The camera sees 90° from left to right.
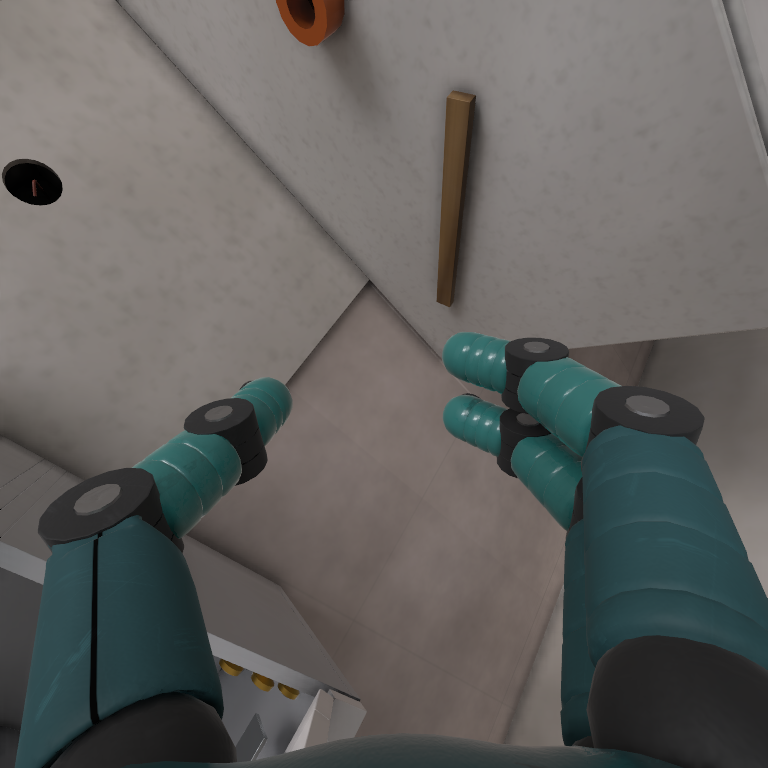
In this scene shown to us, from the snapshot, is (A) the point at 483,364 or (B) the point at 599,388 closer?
(B) the point at 599,388

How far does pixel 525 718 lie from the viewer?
106.2cm

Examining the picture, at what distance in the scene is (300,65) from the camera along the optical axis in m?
0.522

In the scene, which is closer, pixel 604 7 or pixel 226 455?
pixel 226 455

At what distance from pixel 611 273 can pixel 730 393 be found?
113.1 centimetres

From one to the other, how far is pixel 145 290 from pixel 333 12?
0.466m

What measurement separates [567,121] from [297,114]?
40.4 centimetres

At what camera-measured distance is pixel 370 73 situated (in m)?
0.478

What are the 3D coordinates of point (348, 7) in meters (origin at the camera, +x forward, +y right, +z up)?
(0.432, -0.040, 0.428)

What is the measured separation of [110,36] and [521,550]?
1432mm

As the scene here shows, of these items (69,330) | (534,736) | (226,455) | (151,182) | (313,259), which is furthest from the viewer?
(534,736)

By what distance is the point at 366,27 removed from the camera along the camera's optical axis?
43.8cm

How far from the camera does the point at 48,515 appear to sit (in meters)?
0.073

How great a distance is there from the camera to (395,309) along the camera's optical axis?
2.941ft

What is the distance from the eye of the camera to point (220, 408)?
0.106 metres

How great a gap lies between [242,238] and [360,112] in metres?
0.307

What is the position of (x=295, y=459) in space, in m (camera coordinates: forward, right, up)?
(0.759, -0.177, -0.151)

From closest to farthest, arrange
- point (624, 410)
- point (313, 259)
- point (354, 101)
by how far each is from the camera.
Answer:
point (624, 410) → point (354, 101) → point (313, 259)

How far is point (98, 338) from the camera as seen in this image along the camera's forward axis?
584 millimetres

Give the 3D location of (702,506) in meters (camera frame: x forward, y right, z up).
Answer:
(0.051, 0.042, -0.016)

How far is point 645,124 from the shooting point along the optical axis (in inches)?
14.62

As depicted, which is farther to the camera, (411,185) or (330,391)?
(330,391)

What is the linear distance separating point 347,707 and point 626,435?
20.48 inches
